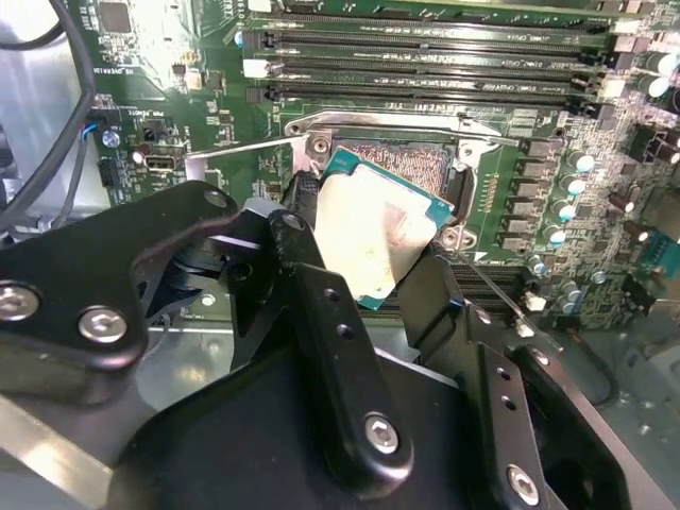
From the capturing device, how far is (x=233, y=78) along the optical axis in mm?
185

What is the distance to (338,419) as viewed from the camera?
0.061 m

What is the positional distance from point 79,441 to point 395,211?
0.351ft

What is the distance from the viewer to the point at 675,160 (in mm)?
195

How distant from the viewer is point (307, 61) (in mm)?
179

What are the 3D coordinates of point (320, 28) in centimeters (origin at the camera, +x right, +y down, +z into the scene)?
(-0.7, -9.2, 17.2)

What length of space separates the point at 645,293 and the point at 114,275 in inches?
10.31

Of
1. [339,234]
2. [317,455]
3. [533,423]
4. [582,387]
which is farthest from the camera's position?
[582,387]

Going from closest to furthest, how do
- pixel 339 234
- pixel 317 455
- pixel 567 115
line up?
pixel 317 455
pixel 339 234
pixel 567 115

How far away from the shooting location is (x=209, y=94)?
0.620ft

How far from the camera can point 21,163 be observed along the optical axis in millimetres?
219

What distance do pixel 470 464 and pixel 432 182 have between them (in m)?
0.156

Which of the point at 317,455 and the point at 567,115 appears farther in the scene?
the point at 567,115

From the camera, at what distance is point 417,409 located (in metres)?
0.079

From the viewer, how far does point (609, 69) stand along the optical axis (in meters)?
0.171

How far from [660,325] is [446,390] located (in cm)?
21.5

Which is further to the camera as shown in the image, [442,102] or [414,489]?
[442,102]

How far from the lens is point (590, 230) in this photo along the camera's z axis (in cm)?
22.7

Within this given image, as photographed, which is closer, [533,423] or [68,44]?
[533,423]

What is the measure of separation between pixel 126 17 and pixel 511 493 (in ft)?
0.680

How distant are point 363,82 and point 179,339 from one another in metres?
0.174

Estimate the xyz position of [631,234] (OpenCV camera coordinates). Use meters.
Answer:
(0.155, -0.010, 0.221)

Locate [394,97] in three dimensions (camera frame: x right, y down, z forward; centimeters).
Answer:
(2.5, -7.0, 18.8)
